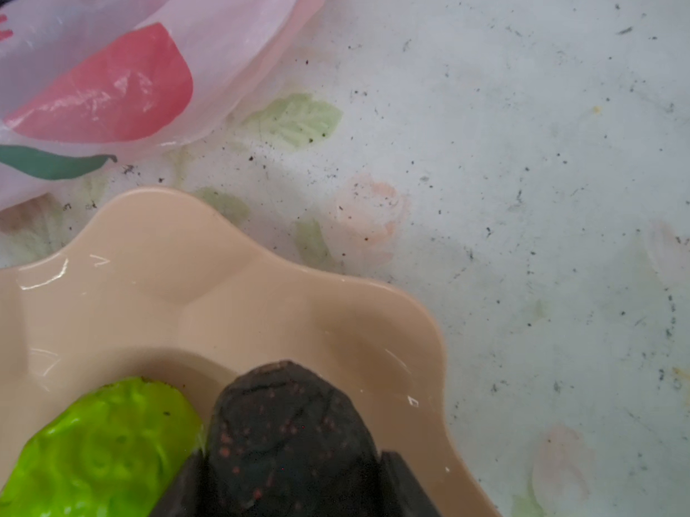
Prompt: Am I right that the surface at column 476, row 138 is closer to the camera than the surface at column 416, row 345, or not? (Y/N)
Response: N

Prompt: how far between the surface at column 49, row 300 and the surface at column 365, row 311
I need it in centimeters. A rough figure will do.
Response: 12 cm

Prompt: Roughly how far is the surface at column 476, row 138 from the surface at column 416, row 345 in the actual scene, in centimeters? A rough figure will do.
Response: 13 cm

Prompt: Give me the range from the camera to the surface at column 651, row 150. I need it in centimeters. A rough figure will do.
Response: 24 cm

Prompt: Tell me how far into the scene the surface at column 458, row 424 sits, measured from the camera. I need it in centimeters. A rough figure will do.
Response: 20 cm

